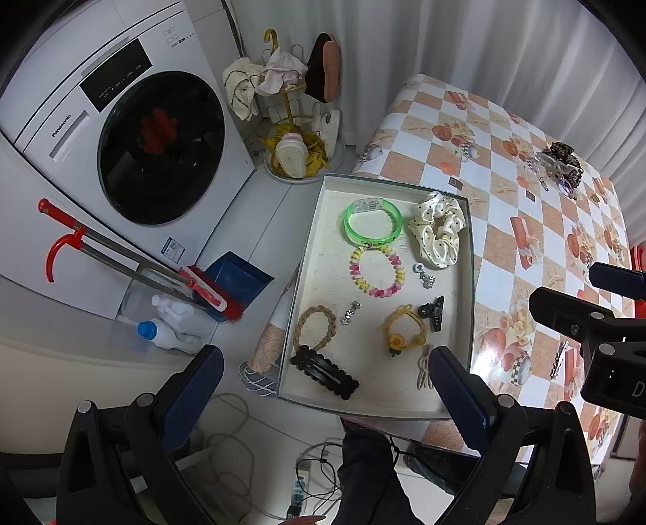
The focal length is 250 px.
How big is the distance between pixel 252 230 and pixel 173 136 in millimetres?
522

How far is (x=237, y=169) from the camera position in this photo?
3.107 ft

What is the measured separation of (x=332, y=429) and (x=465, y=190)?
809mm

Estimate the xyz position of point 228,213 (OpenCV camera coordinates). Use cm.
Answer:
(-43.4, -27.9, 103.2)

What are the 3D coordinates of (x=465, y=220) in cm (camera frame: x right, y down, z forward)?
(19.2, -7.6, 29.9)

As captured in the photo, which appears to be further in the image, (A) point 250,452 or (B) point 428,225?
(A) point 250,452

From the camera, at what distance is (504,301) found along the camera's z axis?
287 mm

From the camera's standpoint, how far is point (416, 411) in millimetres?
251

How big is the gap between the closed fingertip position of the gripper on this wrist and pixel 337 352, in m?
0.161

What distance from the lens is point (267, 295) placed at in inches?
36.01

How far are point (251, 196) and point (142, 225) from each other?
54.1 cm

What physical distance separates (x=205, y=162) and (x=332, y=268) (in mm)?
729

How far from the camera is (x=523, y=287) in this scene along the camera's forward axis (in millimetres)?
290

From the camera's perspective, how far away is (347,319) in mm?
291

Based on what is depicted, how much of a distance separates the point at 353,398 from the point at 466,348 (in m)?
0.146

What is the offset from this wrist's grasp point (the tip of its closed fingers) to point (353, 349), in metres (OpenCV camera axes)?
(0.032, 0.051, 0.151)

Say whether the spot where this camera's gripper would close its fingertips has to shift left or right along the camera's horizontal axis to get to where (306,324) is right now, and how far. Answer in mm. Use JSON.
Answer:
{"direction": "left", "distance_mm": 23}

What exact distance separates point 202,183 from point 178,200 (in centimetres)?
12.5

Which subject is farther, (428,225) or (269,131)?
(269,131)

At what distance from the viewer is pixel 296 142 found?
831 millimetres

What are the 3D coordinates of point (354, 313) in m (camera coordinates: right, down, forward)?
(0.034, 0.044, 0.293)

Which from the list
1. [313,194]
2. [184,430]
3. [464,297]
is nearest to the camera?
[184,430]

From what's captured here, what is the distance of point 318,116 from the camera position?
899mm

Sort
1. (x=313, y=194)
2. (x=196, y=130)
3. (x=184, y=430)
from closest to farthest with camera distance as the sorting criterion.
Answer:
(x=184, y=430)
(x=196, y=130)
(x=313, y=194)

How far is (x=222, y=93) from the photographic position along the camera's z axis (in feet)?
2.145

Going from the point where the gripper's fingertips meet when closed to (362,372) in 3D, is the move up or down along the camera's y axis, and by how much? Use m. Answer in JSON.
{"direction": "down", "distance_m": 0.078}
